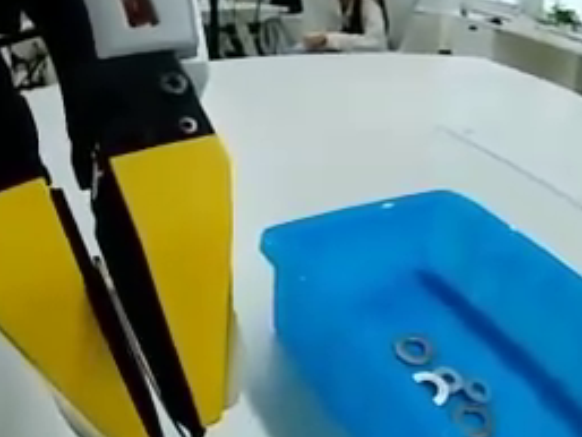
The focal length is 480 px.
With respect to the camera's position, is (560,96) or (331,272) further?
(560,96)

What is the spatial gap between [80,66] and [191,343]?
54mm

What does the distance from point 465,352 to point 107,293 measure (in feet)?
0.63

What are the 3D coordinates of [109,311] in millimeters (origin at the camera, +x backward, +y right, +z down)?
(-70, -28, 14)

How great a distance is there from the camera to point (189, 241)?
0.07 metres

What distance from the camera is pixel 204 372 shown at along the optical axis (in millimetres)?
71

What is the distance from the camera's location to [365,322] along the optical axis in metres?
0.23

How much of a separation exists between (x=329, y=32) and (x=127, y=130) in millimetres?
2446

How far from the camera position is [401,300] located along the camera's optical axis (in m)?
0.25

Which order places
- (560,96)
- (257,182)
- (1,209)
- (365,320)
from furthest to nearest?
(560,96) → (257,182) → (365,320) → (1,209)

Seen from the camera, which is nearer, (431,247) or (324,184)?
(431,247)

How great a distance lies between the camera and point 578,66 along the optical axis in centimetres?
267.8

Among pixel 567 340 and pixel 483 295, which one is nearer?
pixel 567 340

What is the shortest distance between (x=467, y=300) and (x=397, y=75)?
2.064 feet

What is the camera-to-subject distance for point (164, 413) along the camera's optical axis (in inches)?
2.88

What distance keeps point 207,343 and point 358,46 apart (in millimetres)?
2295

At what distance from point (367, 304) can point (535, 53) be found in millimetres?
3187

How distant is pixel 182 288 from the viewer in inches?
2.86

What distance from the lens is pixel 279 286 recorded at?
0.663 ft

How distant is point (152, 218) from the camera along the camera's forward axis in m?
0.07

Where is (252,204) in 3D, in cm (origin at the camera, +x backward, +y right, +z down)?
(-34.3, -2.7, -1.0)

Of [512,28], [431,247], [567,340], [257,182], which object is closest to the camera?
[567,340]

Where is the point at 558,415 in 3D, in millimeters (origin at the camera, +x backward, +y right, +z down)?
(-182, 127, 83)
